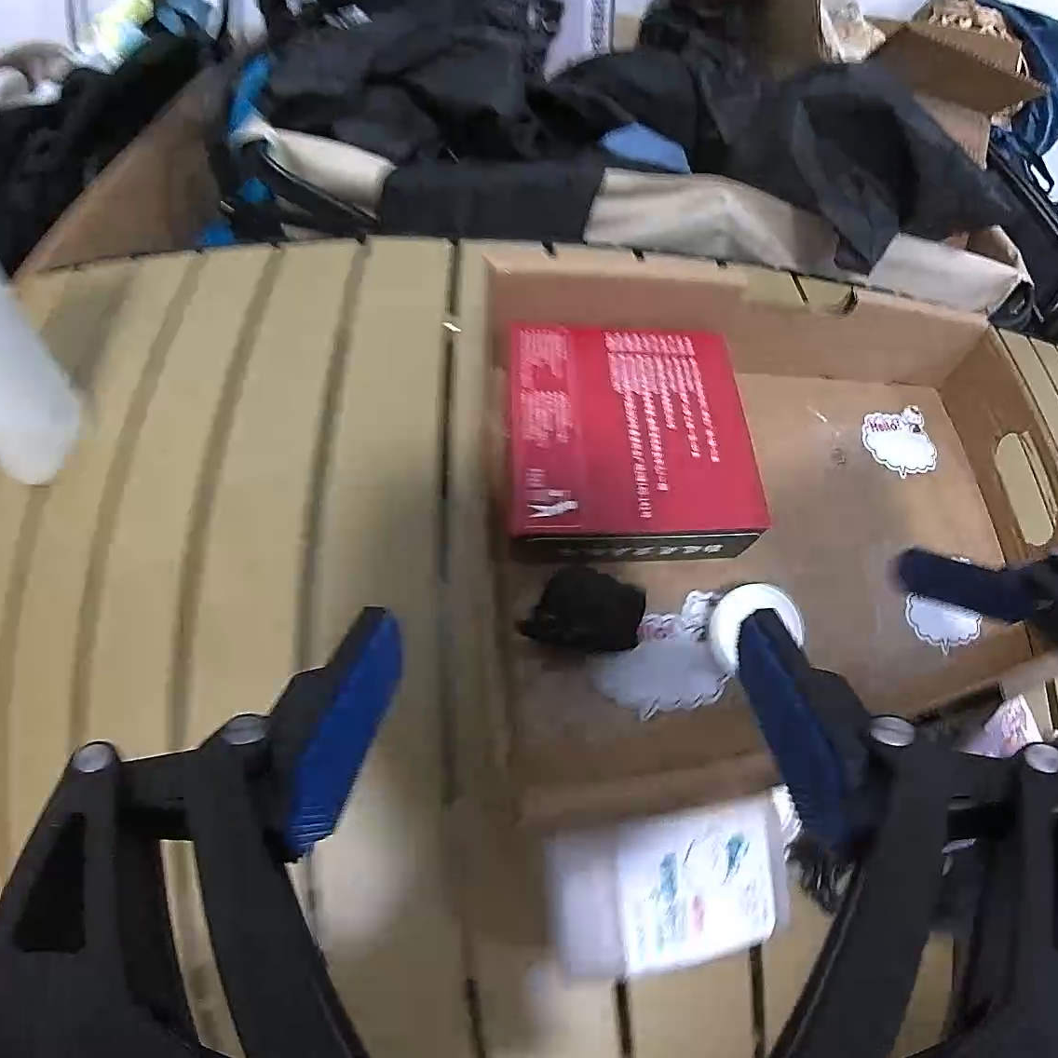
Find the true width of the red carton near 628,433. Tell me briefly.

Somewhere near 10.4 centimeters.

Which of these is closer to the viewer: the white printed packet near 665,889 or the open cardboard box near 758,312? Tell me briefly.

The white printed packet, I think.

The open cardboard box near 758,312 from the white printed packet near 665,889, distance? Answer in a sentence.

It comes to 25.5 centimeters.

